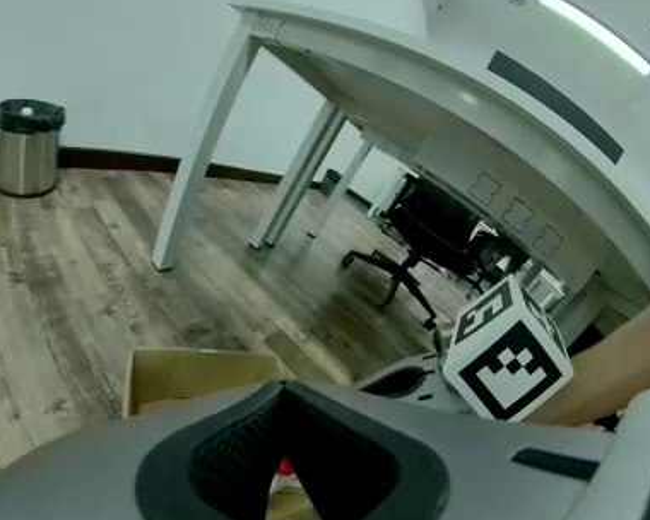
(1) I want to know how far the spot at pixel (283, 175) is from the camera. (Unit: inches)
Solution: ~88.5 in.
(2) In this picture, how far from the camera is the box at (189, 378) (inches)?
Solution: ~16.7 in.
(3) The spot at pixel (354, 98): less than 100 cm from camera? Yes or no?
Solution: Yes.
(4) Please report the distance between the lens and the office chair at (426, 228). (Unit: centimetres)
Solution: ~144.7 cm.
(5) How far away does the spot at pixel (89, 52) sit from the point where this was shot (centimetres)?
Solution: ~55.0 cm.
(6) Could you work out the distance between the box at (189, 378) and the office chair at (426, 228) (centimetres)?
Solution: ~137.9 cm.
